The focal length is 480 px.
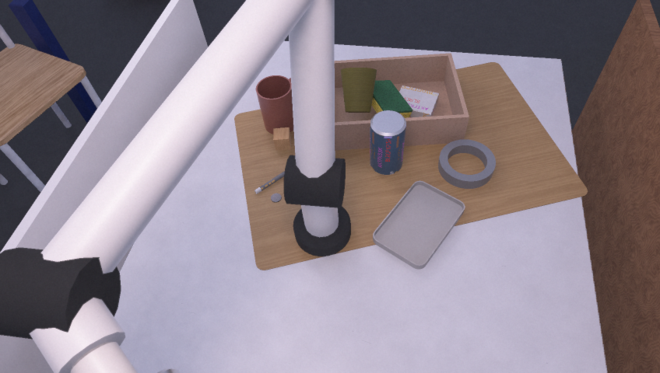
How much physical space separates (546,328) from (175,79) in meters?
0.968

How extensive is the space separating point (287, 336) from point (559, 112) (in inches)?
29.25

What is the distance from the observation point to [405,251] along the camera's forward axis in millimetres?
846

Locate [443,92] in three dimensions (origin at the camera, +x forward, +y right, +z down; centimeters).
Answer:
(108.4, 25.8, -21.4)

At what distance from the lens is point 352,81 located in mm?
961

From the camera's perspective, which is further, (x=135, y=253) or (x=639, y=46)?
(x=639, y=46)

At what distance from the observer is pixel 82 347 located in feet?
1.281

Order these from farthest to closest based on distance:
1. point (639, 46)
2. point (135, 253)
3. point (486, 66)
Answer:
point (486, 66) → point (639, 46) → point (135, 253)

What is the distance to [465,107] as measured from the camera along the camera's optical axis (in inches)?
37.42

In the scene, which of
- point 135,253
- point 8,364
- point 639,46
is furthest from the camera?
point 639,46

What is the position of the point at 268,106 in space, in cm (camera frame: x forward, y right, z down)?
(97.5, -12.5, -16.4)

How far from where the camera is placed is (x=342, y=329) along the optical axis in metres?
0.773

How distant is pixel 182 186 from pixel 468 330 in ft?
1.998

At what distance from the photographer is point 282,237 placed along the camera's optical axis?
883 mm

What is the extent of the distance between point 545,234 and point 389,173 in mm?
306

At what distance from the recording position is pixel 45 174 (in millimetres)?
2115

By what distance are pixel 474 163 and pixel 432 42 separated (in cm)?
171.8

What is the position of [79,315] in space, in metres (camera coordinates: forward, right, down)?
(0.405, -0.213, 0.110)

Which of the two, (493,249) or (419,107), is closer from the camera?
(493,249)

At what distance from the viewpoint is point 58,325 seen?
394 mm

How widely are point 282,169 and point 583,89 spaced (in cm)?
182.9

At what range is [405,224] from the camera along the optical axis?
0.879 m
